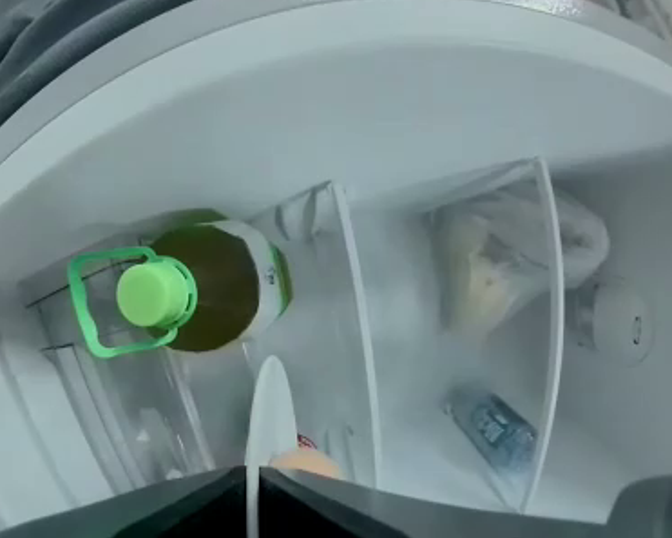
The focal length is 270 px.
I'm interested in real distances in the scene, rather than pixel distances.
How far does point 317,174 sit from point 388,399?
472mm

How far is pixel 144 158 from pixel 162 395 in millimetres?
218

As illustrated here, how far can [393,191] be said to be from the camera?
1.033 ft

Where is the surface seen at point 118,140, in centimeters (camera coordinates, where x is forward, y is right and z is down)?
(7.8, -7.4, -5.2)

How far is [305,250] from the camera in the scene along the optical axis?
0.485m

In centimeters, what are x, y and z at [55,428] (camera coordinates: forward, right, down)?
(14.8, -27.7, 15.0)

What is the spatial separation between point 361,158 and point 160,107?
5.22 inches

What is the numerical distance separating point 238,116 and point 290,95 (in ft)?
0.068

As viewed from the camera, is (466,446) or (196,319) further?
(466,446)

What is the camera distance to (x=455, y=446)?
0.410m

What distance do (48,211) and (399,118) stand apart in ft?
0.591

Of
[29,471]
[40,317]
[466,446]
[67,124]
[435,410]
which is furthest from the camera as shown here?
[435,410]

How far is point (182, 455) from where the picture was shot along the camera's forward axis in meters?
0.204

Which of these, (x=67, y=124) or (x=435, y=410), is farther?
(x=435, y=410)

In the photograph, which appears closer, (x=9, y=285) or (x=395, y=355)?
(x=9, y=285)

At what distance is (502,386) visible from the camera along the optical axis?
20.13 inches

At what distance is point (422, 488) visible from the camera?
332mm

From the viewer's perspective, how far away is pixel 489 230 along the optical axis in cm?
40.8

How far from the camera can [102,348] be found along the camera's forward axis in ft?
0.368

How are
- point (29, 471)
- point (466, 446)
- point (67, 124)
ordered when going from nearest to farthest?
point (67, 124) < point (29, 471) < point (466, 446)

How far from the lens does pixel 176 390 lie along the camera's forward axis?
210 mm

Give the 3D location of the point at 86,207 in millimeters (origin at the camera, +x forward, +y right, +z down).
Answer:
(111, -129, -42)

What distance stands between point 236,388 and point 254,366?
0.062 metres
